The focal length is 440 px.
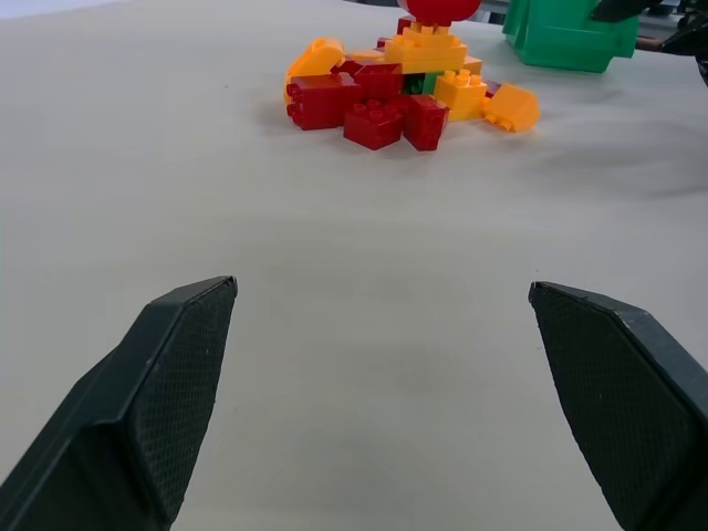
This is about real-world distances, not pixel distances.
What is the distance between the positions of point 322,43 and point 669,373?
305 mm

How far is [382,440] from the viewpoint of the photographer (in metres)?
0.128

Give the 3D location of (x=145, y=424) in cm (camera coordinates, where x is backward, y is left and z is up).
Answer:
(-6.0, 2.9, -2.2)

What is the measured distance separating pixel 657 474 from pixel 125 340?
0.269 feet

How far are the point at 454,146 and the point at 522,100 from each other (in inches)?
2.43

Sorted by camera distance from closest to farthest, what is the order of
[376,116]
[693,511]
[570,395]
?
[693,511] < [570,395] < [376,116]

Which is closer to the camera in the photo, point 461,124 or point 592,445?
point 592,445

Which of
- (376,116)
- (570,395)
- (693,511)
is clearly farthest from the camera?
(376,116)

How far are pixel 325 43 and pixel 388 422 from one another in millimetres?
266

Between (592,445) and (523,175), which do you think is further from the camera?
(523,175)

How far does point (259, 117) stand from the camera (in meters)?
0.330

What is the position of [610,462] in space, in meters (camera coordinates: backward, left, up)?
(-0.072, -0.043, -0.033)

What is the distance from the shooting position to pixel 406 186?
10.46 inches

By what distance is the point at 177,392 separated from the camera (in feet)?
0.224

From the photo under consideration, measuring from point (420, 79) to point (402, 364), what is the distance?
0.253 meters

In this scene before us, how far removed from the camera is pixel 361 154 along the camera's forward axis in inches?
11.60

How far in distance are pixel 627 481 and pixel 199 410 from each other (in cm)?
7.2

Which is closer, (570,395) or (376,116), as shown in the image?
(570,395)

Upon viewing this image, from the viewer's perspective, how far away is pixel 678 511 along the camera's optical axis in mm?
61

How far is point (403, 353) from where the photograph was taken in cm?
15.6

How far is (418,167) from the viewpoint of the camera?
0.940 feet

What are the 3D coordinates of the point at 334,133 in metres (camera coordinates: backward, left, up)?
(-0.320, 0.014, 0.100)

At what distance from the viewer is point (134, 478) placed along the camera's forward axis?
2.41 inches
